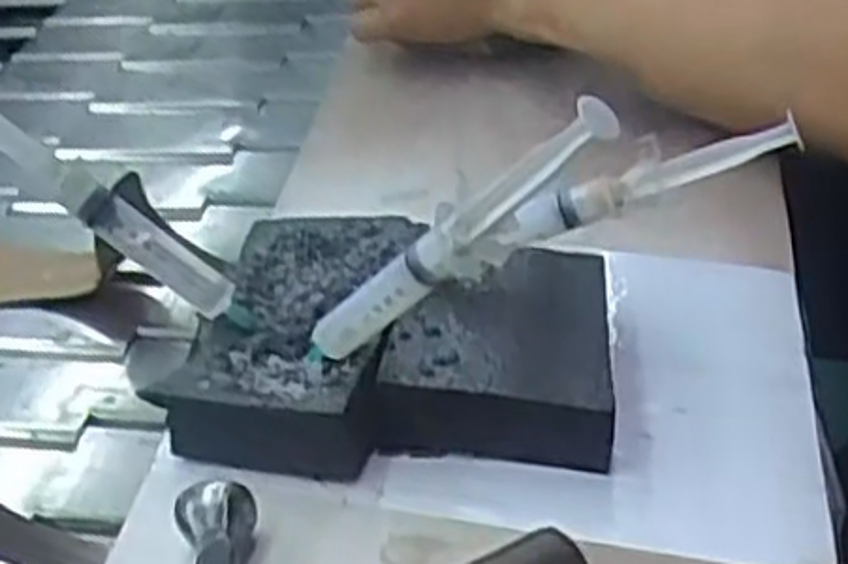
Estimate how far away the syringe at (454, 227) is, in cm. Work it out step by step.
Edges: (322, 356), (609, 107)
Real span ≈ 13.0 cm
Span in the image = √((609 − 322)² + (356 − 107)²) = 380 px
Focal length ≈ 1230 px
Distance = focal length × real span ÷ span in the image = 1230 × 13.0 ÷ 380 = 42.1 cm
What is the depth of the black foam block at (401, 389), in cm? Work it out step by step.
Edges: (137, 389), (612, 389)
Real span ≈ 19.1 cm
Span in the image = 612 − 137 = 475 px
Distance = focal length × real span ÷ span in the image = 1230 × 19.1 ÷ 475 = 49.5 cm
